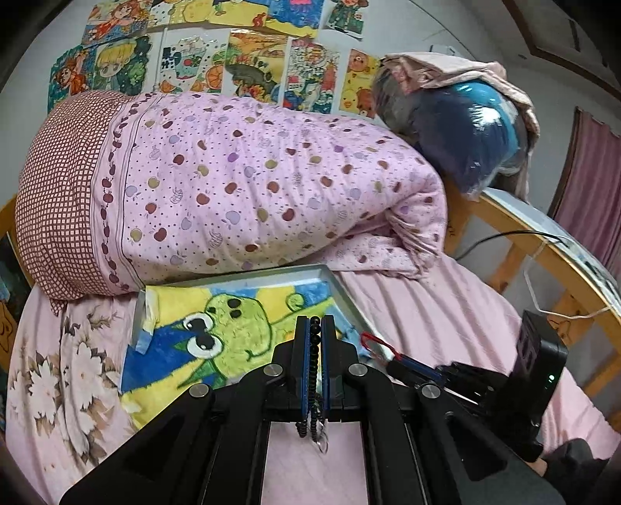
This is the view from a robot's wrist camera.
additional distance pixel column 431, row 85 beyond pixel column 127, row 159 = 14 cm
pixel column 398, row 271 z-depth = 49 cm
closer: pixel column 152, row 225 or pixel column 134, row 308 = pixel column 152, row 225
nearer the camera, pixel column 334, row 176 or pixel column 281, row 70 = pixel column 334, row 176
